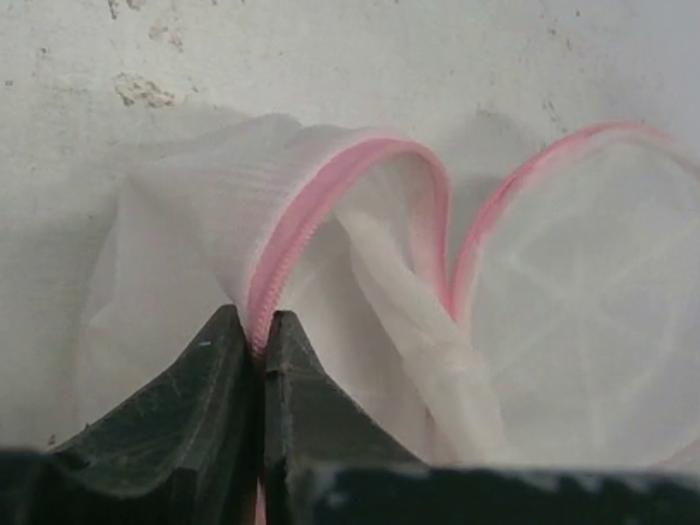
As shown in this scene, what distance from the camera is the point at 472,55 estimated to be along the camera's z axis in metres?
0.385

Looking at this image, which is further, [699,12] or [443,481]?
[699,12]

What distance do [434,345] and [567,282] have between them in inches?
4.48

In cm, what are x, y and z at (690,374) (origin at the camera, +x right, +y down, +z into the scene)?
(14.7, 4.9, 33.8)

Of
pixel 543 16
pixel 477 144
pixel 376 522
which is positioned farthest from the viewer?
pixel 543 16

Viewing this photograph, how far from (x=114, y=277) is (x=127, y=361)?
25 mm

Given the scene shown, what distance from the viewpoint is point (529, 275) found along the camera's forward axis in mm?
332

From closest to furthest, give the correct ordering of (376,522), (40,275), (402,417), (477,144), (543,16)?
1. (376,522)
2. (40,275)
3. (402,417)
4. (477,144)
5. (543,16)

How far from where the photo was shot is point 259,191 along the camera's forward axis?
5.43 inches

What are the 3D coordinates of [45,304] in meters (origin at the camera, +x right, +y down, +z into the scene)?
(-0.087, 0.012, 0.206)

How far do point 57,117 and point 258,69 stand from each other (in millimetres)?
86

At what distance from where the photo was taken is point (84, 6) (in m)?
0.222

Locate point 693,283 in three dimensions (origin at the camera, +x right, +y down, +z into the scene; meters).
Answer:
(0.152, 0.009, 0.344)

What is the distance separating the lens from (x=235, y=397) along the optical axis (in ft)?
0.342

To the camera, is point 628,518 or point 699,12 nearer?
point 628,518

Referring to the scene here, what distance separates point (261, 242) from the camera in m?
0.130

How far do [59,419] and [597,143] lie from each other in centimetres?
25.2

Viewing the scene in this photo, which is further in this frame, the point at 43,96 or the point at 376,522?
the point at 43,96

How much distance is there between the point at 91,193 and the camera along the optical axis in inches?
8.64

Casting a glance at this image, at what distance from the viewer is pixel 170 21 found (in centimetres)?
24.6

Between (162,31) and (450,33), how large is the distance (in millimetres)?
175

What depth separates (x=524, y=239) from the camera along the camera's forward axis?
1.092 ft

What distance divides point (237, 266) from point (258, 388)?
0.023m
